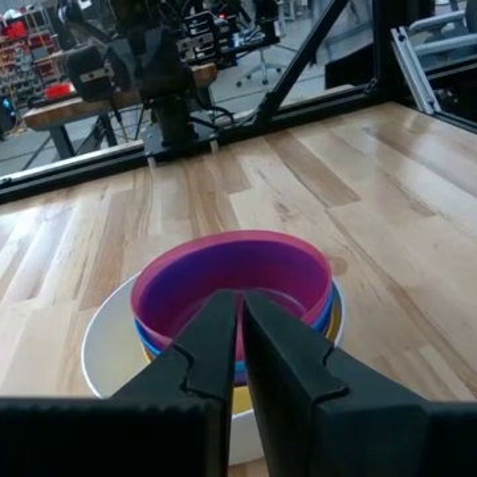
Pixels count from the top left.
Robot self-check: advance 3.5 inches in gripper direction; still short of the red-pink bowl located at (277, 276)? yes
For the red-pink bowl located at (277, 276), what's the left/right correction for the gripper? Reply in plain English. Laterally, the red-pink bowl located at (277, 276) lies away from the gripper tips by 1.5 inches to the right.
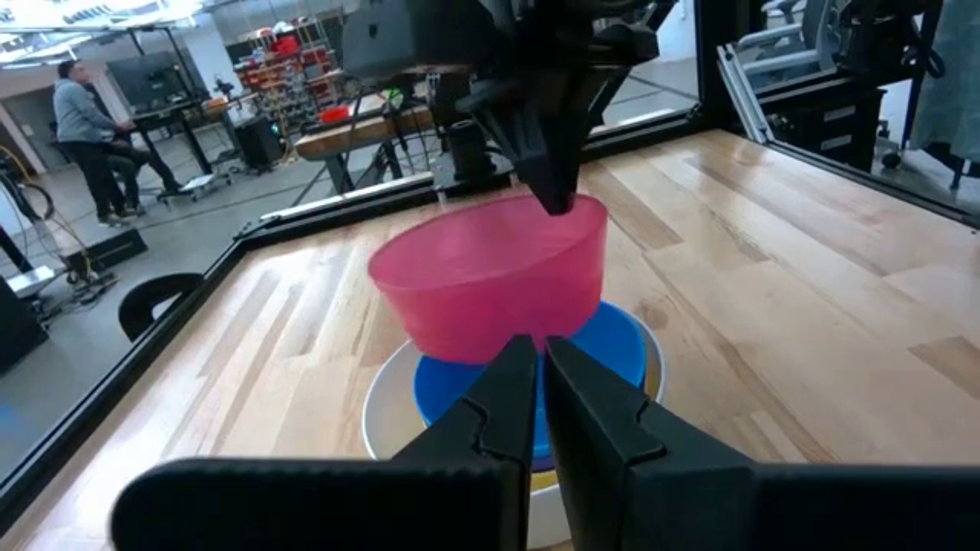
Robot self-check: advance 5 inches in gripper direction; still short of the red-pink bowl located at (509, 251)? yes
